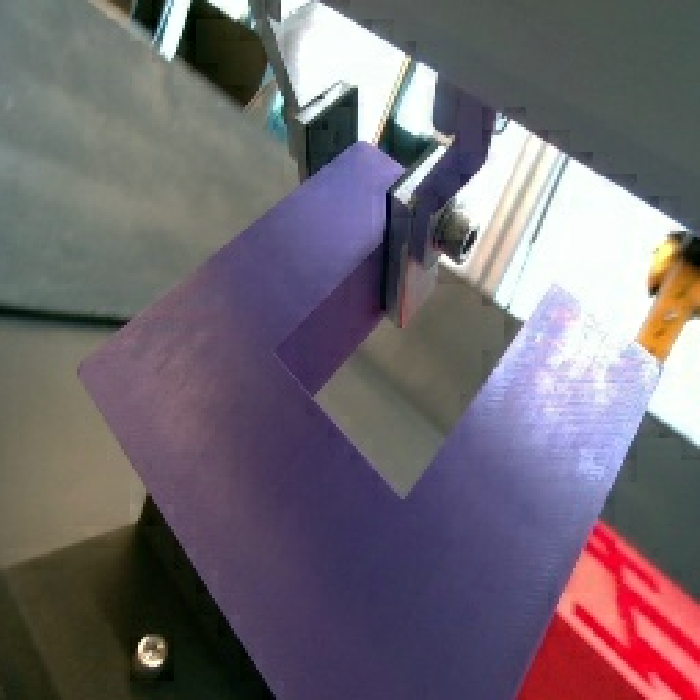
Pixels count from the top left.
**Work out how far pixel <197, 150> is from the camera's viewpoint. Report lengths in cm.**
Approx. 41.6 cm.

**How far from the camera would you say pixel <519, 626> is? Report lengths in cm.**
Approx. 7.6 cm.

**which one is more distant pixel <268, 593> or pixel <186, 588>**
Pixel <186, 588>.

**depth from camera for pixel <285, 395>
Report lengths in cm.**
Approx. 9.6 cm.

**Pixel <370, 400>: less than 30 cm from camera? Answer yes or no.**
No.

